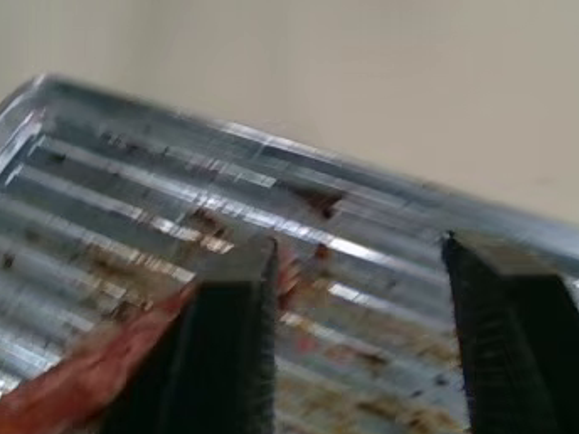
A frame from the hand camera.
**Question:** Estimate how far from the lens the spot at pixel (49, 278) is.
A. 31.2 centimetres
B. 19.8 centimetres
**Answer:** B.

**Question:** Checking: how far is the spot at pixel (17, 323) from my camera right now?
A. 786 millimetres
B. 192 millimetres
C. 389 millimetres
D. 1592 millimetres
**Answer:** B.

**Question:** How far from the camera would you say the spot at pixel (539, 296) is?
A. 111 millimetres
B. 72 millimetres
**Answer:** B.

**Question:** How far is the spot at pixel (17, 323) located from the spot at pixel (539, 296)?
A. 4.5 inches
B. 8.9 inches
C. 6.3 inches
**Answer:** C.

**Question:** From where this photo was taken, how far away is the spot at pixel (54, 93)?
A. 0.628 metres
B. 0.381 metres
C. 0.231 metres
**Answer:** C.

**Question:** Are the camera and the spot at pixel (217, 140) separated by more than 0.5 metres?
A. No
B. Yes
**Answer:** A.

